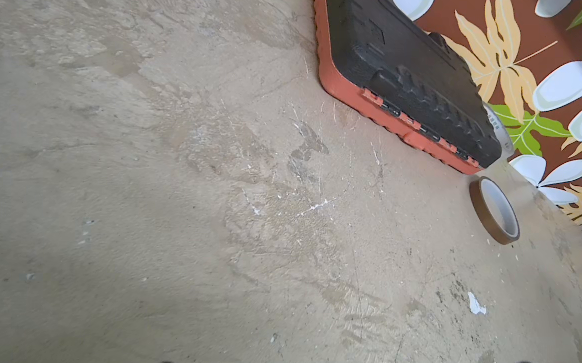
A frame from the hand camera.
How far into the scene is the surface at (557, 235), counting from the camera? A rough figure will do.
That's 57 centimeters.

How far into the scene is the surface at (544, 299), counting from the camera? A rough figure will do.
That's 40 centimeters.

How far into the scene is the surface at (535, 159), counting from the camera? A rough figure will do.
That's 62 centimeters.

How far into the scene is the surface at (277, 127), counting from the camera? A rough figure will do.
That's 27 centimeters.

How far into the scene is the surface at (534, 158), counting from the camera? A rough figure will do.
That's 62 centimeters.

How far into the scene is the surface at (395, 88), counting from the camera? A rough figure will do.
That's 31 centimeters.

The surface at (507, 6) is how far from the camera? A rough figure will do.
Close to 44 centimeters.

